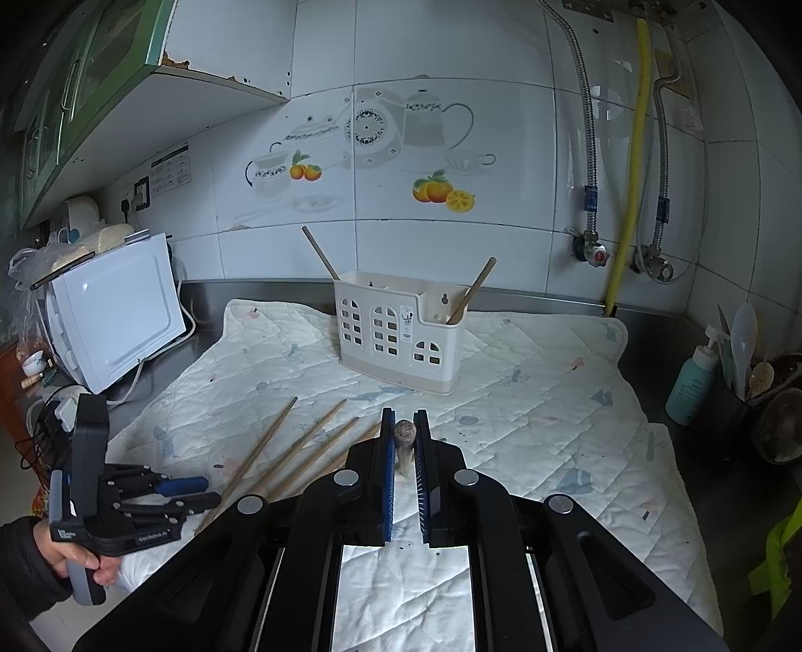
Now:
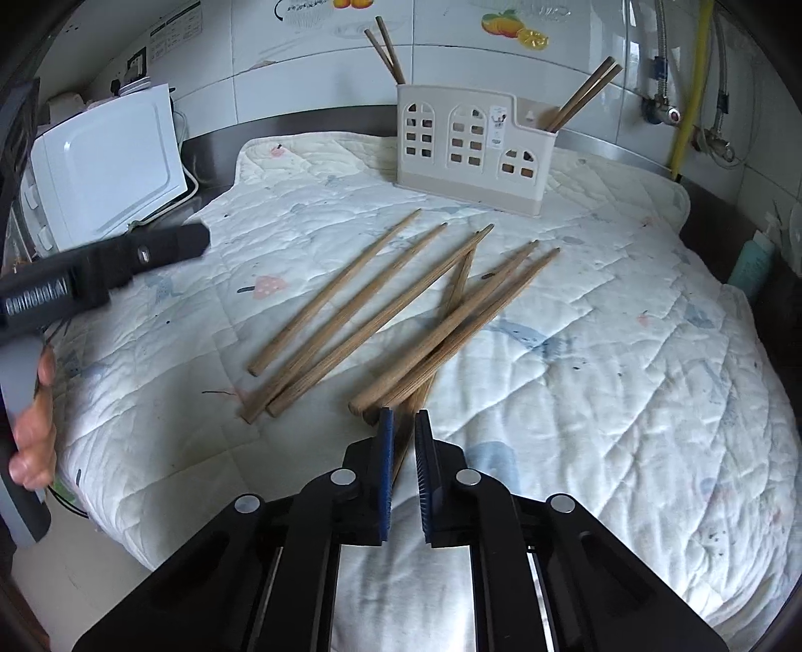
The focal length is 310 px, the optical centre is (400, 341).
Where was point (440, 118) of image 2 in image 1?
[364, 314]
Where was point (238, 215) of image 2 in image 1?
[218, 385]
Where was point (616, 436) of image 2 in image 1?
[415, 594]
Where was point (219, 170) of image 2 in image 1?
[211, 317]
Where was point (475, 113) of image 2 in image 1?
[389, 312]
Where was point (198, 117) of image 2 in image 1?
[193, 263]
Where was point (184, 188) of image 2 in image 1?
[183, 329]
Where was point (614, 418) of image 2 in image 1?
[419, 582]
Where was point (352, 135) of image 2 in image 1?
[309, 309]
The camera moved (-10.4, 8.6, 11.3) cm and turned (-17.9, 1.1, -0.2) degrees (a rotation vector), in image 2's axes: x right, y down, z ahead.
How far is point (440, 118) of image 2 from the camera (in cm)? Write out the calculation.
Same point in image 1: (364, 314)
Lens distortion: too large to triangulate
Estimated depth ≈ 28.4 cm
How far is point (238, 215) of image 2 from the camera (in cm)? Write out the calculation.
Same point in image 1: (218, 385)
Lens distortion: too large to triangulate
Estimated depth ≈ 32.2 cm
